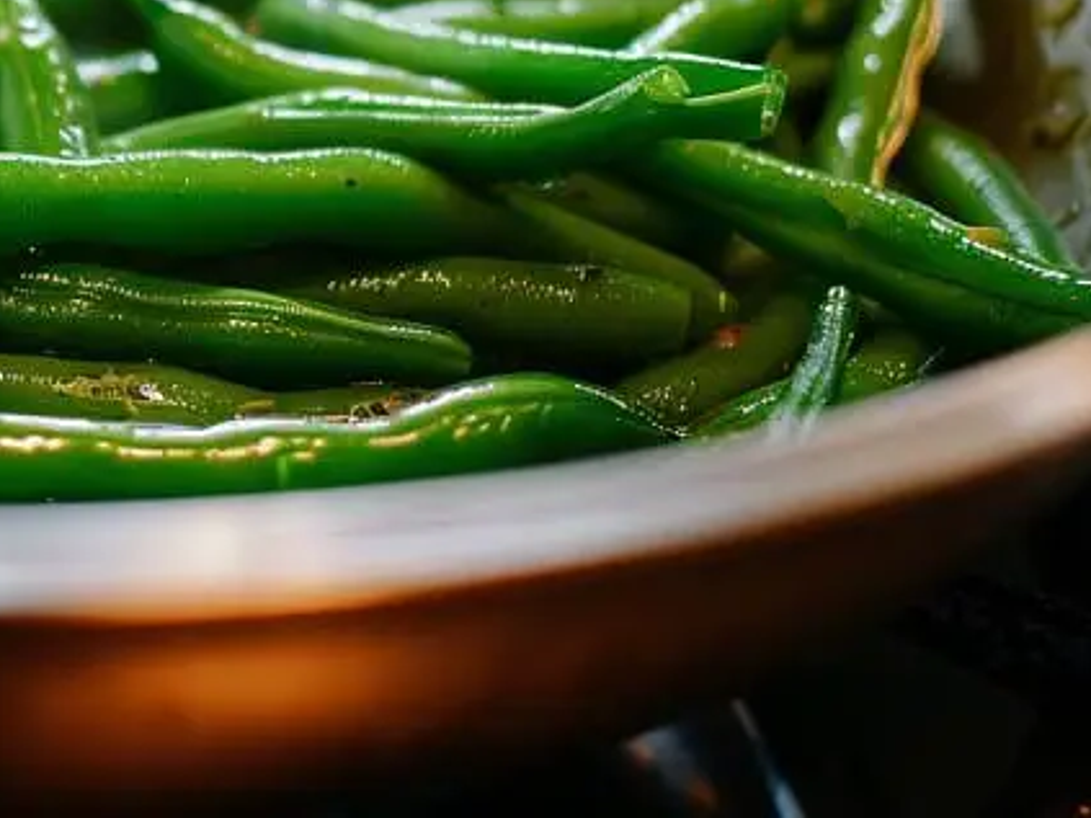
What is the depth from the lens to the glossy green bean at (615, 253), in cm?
42.1
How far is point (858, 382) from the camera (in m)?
0.414
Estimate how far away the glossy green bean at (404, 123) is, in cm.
41.8
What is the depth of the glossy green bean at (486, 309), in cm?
41.6
